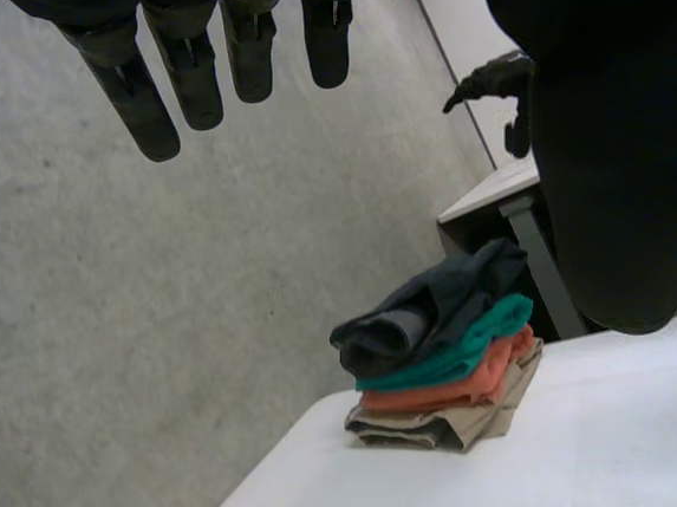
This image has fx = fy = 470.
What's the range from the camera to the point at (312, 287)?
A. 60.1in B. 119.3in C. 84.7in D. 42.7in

D

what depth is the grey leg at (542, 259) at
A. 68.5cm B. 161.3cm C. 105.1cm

B

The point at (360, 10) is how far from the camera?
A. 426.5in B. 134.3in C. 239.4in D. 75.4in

D

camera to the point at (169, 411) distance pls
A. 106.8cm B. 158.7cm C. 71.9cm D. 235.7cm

C

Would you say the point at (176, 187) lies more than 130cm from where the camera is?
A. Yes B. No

B

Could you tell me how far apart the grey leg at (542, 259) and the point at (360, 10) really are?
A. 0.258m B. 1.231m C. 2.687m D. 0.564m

B

